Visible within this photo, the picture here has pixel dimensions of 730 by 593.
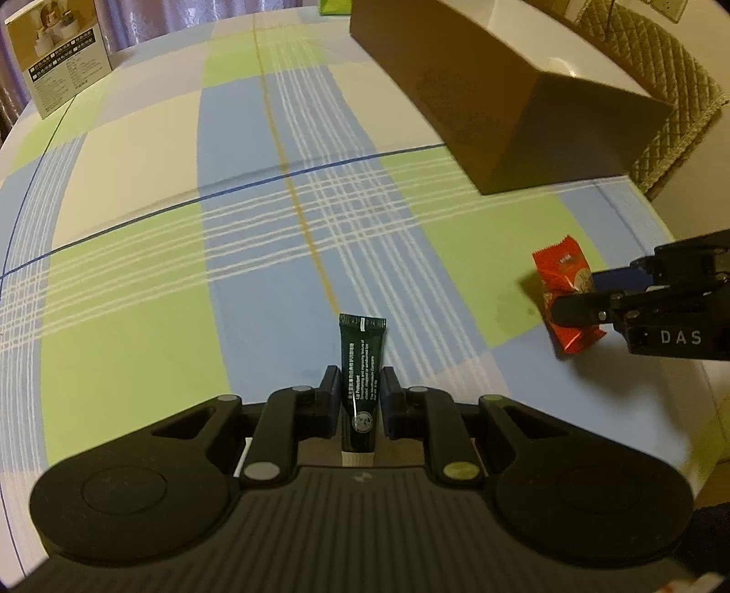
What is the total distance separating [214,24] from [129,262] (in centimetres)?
48.7

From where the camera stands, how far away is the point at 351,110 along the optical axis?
291 mm

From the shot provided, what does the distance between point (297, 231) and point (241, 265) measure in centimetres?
4.4

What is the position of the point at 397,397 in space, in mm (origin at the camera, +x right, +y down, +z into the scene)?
(11, 34, 108)

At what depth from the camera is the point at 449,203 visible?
24.7 cm

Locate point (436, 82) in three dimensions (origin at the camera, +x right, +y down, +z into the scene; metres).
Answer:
(0.065, -0.184, 0.254)

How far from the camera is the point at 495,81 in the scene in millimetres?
188

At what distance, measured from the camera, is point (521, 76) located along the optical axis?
165 millimetres

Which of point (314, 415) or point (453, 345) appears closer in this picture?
point (314, 415)

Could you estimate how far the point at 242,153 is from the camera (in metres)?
0.253

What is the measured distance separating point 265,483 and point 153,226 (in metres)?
0.225

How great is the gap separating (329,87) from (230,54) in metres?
0.173

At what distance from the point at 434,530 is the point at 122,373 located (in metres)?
0.197

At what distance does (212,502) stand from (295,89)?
1.175 feet

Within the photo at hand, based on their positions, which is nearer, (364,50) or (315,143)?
(315,143)

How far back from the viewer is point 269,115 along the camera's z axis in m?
0.279

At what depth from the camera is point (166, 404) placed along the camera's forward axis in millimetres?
160

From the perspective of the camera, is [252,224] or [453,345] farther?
[252,224]

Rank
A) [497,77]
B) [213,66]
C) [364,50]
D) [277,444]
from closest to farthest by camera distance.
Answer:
[277,444]
[497,77]
[213,66]
[364,50]

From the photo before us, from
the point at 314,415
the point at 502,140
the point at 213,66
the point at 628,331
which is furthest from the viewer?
the point at 213,66

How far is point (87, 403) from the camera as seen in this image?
0.494 feet

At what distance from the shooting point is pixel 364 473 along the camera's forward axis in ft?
0.199

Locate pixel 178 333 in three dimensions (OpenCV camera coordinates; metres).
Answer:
(-0.110, 0.024, 0.181)
